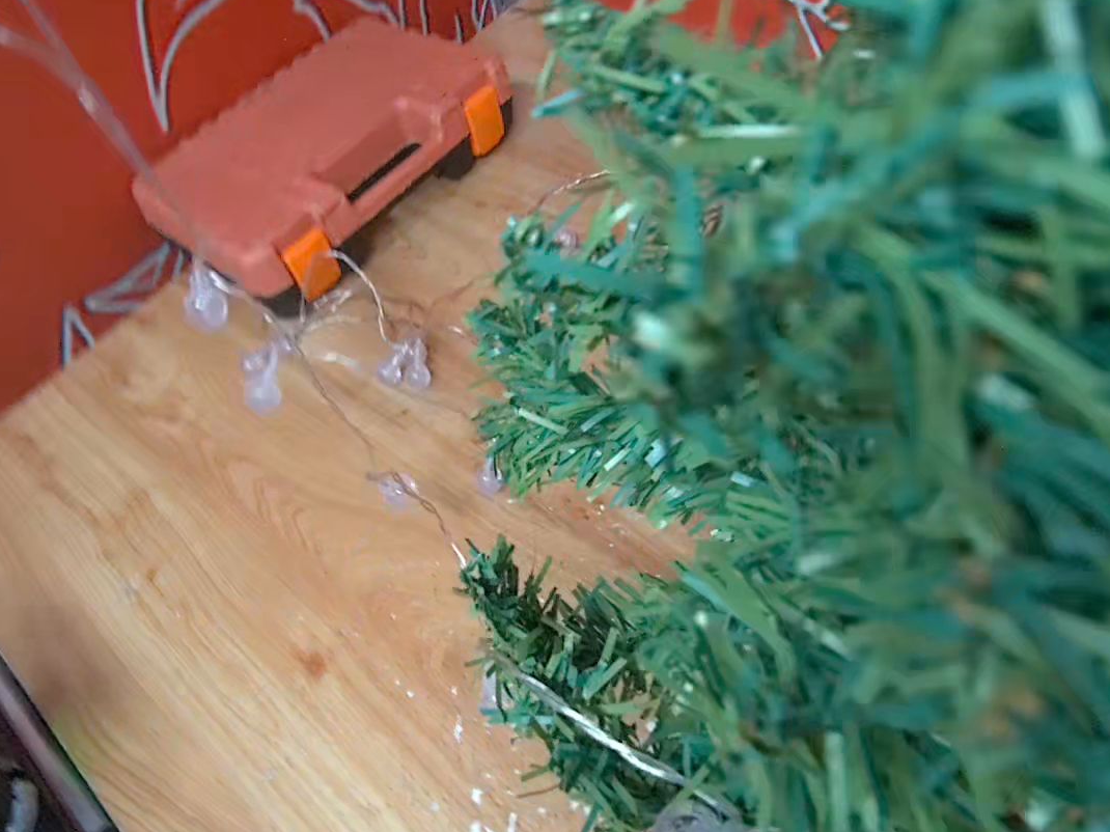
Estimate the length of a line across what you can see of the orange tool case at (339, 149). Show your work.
Physical size ≈ 27.1 cm
Edges: (201, 257), (472, 47)
Apparent size = √((472 − 201)² + (257 − 47)²) = 343 px
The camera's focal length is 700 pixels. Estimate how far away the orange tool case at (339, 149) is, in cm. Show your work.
Distance from the camera = focal length × physical size / apparent size = 700 × 27.1 / 343 = 55.3 cm
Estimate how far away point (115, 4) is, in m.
0.509
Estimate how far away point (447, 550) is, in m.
0.403
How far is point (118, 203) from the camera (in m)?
0.568
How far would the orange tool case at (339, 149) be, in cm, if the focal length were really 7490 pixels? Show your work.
Distance from the camera = focal length × physical size / apparent size = 7490 × 27.1 / 343 = 591.8 cm
